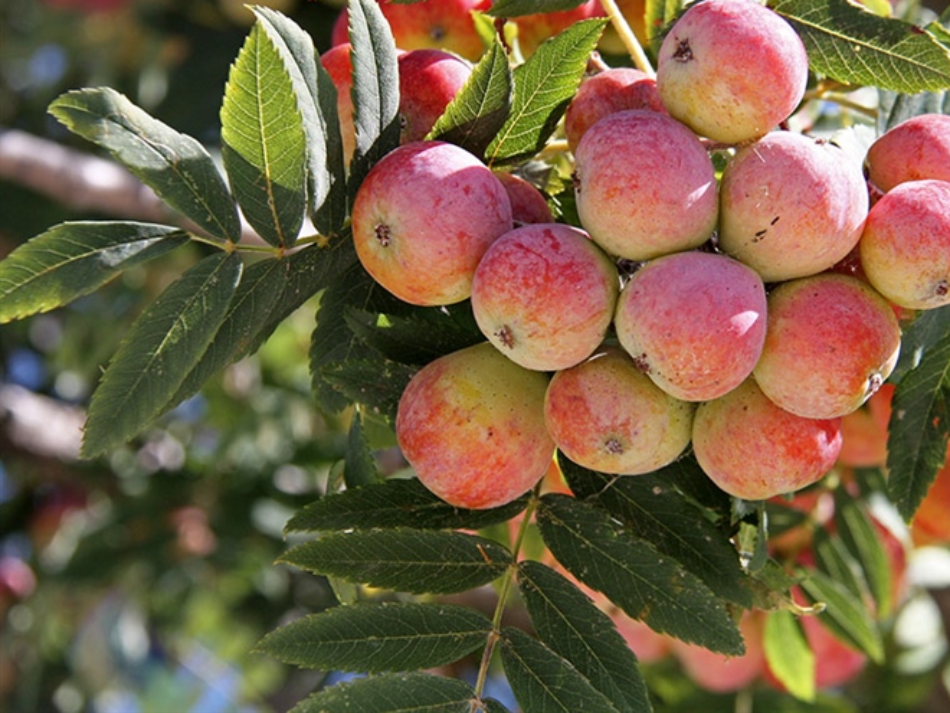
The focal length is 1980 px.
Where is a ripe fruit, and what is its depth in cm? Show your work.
Location: (475, 428)
Opposite edges: (444, 356), (507, 501)
Apparent span = sqrt((507 - 444)^2 + (501 - 356)^2) = 158 px
Actual span: about 2.6 cm
Distance from the camera = focal length * actual span / apparent span = 1980 * 2.6 / 158 = 32.6 cm
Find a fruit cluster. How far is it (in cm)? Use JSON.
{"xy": [670, 268], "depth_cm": 31.0}
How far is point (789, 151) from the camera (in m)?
0.316
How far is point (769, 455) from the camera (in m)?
0.320
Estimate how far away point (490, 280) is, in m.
0.306
